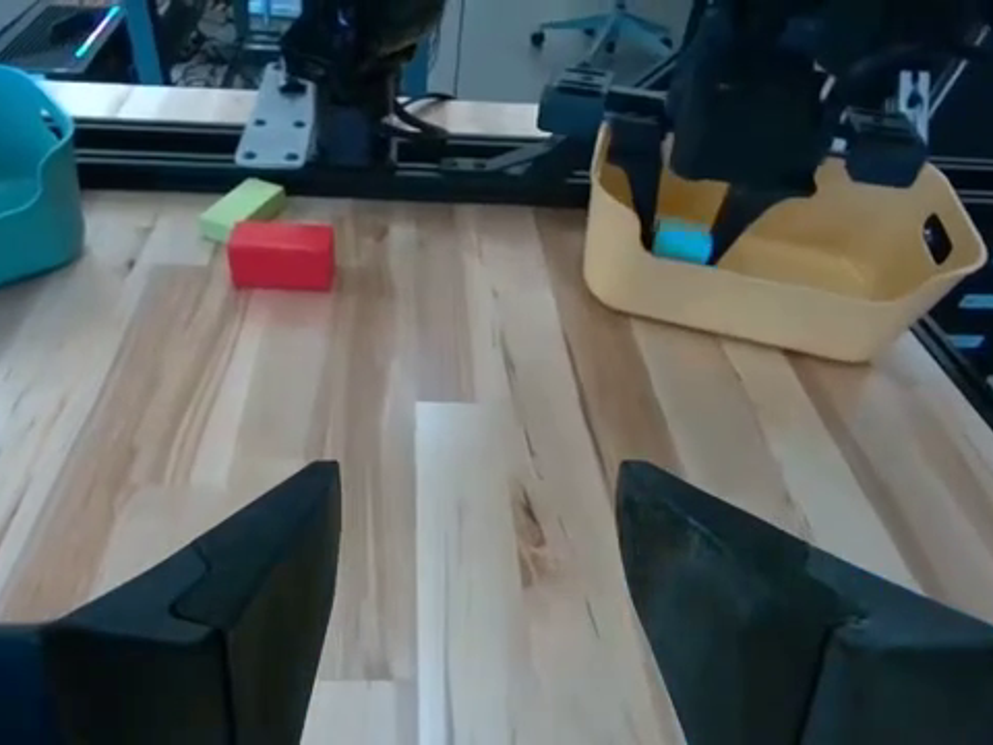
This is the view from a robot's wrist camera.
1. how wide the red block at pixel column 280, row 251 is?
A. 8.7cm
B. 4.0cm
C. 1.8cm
B. 4.0cm
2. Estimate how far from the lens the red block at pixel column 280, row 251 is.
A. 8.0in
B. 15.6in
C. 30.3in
B. 15.6in
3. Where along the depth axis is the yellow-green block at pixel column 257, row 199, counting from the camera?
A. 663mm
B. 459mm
B. 459mm
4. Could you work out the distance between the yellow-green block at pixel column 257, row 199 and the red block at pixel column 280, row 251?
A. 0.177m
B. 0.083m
B. 0.083m
